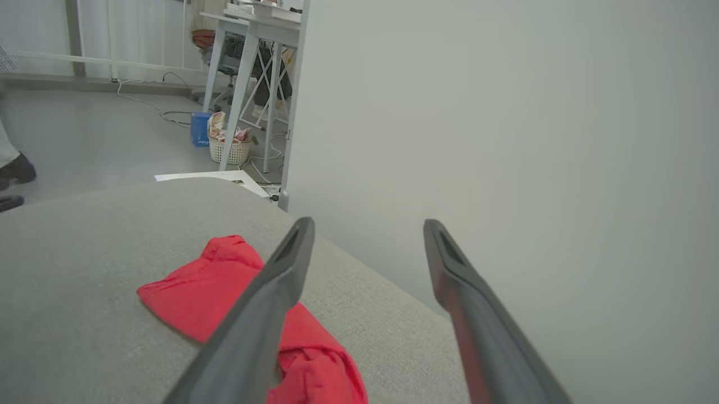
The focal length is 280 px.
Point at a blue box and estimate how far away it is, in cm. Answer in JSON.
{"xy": [198, 116], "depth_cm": 170.0}
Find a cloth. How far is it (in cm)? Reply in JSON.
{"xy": [191, 299], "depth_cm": 32.4}
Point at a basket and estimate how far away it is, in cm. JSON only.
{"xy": [240, 147], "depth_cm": 159.2}
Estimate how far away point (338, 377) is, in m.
0.22
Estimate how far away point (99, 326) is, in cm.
29.4
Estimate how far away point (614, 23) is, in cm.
37.3
